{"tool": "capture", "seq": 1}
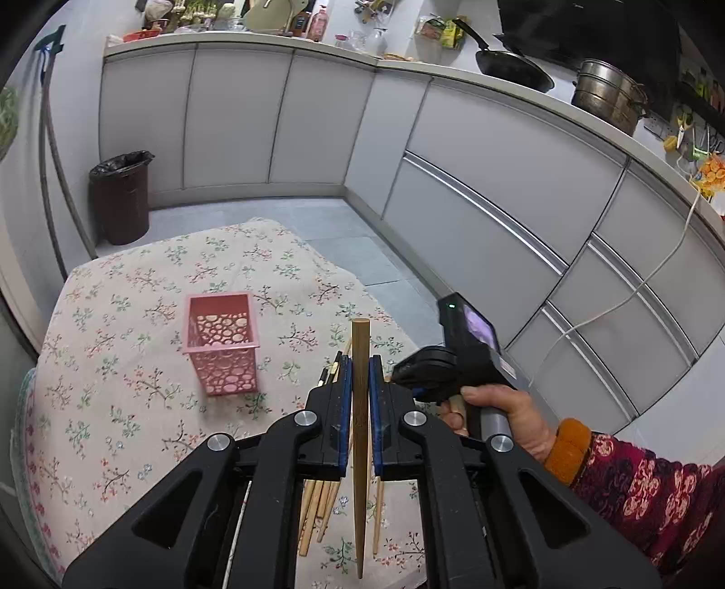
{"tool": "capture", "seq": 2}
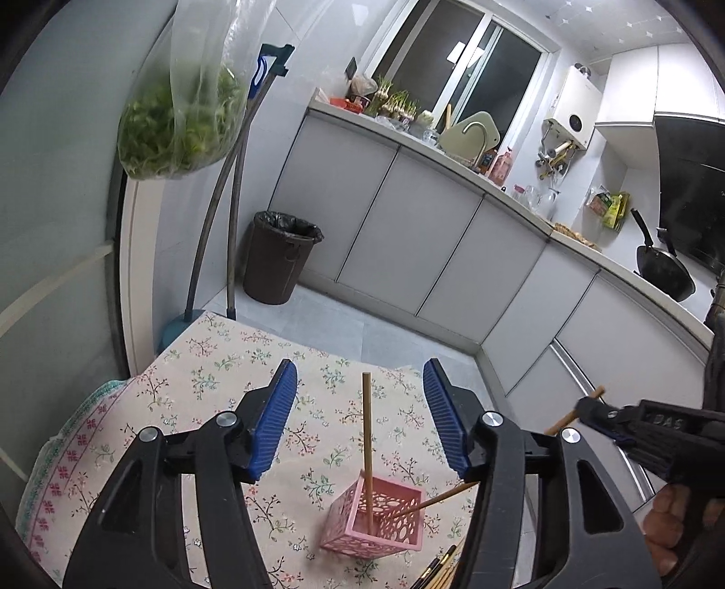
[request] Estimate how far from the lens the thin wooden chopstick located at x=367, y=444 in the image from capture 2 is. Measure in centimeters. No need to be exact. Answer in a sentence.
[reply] Along the camera's viewing axis, the thin wooden chopstick located at x=367, y=444 in the image from capture 2 is 24 cm out.
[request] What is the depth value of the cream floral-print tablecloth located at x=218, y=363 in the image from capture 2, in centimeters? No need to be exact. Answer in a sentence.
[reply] The cream floral-print tablecloth located at x=218, y=363 in the image from capture 2 sits 39 cm from the camera.
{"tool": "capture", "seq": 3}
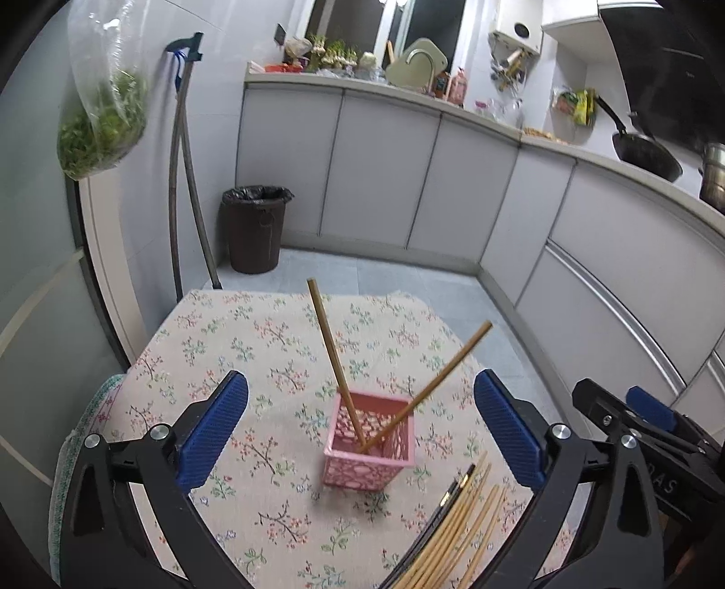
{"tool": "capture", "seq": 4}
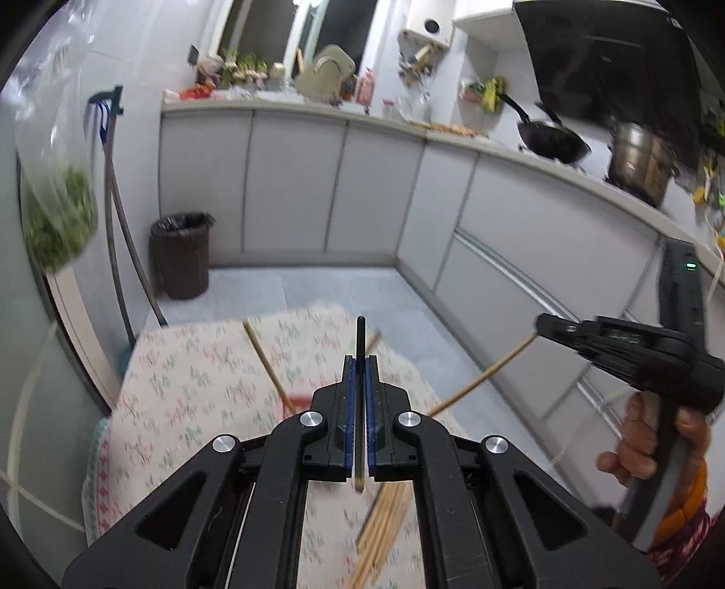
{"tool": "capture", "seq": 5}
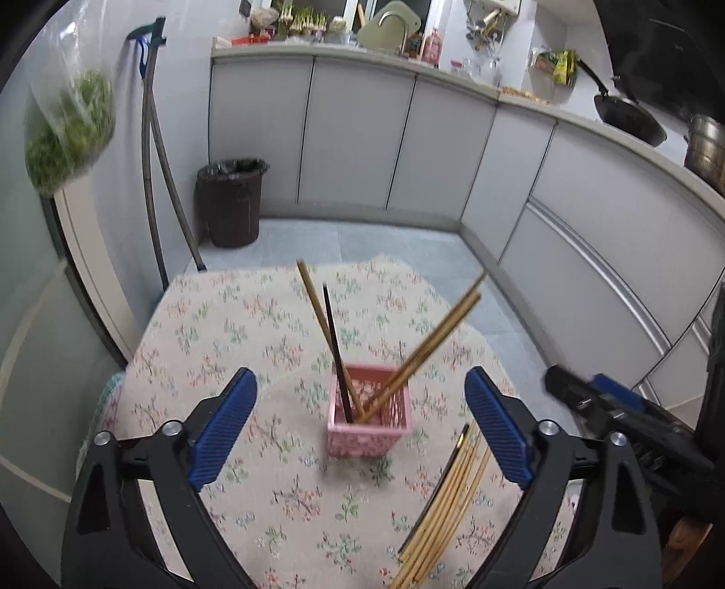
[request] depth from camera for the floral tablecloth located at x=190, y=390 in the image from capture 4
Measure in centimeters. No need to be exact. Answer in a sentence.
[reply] The depth at the floral tablecloth located at x=190, y=390 in the image from capture 4 is 40 cm.
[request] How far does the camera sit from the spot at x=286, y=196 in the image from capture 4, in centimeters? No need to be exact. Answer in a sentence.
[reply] The z-distance from the camera to the spot at x=286, y=196 in the image from capture 4 is 116 cm.
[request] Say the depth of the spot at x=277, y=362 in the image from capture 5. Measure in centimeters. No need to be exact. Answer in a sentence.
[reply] The range from the camera to the spot at x=277, y=362 in the image from capture 5 is 37 cm.
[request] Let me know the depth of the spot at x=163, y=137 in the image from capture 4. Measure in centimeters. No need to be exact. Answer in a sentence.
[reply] From the lens, the spot at x=163, y=137 in the image from capture 4 is about 79 cm away.
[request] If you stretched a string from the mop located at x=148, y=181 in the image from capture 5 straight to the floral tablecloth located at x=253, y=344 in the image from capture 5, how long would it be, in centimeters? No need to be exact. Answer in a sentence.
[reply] The segment joining the mop located at x=148, y=181 in the image from capture 5 and the floral tablecloth located at x=253, y=344 in the image from capture 5 has a length of 43 cm.
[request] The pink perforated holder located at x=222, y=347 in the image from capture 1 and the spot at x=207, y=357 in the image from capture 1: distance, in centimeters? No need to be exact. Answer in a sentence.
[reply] From the pink perforated holder located at x=222, y=347 in the image from capture 1 to the spot at x=207, y=357 in the image from capture 1 it is 2 cm.
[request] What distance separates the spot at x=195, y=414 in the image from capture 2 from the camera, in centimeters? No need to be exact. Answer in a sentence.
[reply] The camera sees the spot at x=195, y=414 in the image from capture 2 at a depth of 30 cm.
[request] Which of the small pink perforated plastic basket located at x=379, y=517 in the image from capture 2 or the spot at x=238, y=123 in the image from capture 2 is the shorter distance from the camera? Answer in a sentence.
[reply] Looking at the small pink perforated plastic basket located at x=379, y=517 in the image from capture 2 and the spot at x=238, y=123 in the image from capture 2, the camera sits closer to the spot at x=238, y=123 in the image from capture 2.
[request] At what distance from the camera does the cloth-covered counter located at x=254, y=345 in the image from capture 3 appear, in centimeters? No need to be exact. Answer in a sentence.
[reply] Measured from the camera, the cloth-covered counter located at x=254, y=345 in the image from capture 3 is 41 cm away.
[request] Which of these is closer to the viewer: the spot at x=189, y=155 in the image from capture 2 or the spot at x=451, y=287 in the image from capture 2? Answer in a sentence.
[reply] Out of the spot at x=189, y=155 in the image from capture 2 and the spot at x=451, y=287 in the image from capture 2, closest to the camera is the spot at x=189, y=155 in the image from capture 2.
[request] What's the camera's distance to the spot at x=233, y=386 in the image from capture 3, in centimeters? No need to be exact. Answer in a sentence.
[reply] Relative to the camera, the spot at x=233, y=386 in the image from capture 3 sits at a depth of 9 cm.
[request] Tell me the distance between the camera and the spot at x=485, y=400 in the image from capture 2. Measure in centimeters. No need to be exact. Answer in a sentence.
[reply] The spot at x=485, y=400 in the image from capture 2 is at a depth of 111 cm.
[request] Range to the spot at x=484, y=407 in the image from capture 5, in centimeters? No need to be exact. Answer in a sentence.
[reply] The depth of the spot at x=484, y=407 in the image from capture 5 is 9 cm.
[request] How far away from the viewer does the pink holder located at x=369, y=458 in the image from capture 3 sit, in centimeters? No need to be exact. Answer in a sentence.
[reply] The pink holder located at x=369, y=458 in the image from capture 3 is at a depth of 21 cm.
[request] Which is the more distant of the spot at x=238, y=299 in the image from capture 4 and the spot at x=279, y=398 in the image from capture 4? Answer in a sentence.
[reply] From the camera's viewpoint, the farther of the spot at x=238, y=299 in the image from capture 4 and the spot at x=279, y=398 in the image from capture 4 is the spot at x=238, y=299 in the image from capture 4.
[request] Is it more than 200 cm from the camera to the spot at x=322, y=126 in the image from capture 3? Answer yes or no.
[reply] no
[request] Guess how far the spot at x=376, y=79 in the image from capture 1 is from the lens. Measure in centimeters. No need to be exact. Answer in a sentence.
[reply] The spot at x=376, y=79 in the image from capture 1 appears at a camera distance of 101 cm.
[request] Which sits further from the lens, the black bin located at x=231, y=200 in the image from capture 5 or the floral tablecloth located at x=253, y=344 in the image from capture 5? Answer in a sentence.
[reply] Of the floral tablecloth located at x=253, y=344 in the image from capture 5 and the black bin located at x=231, y=200 in the image from capture 5, the one with the larger depth is the black bin.
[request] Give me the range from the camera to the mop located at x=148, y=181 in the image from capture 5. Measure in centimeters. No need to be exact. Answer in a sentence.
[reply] Relative to the camera, the mop located at x=148, y=181 in the image from capture 5 sits at a depth of 43 cm.
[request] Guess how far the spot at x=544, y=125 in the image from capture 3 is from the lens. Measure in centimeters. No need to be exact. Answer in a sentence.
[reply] The estimated depth of the spot at x=544, y=125 in the image from capture 3 from the camera is 112 cm.
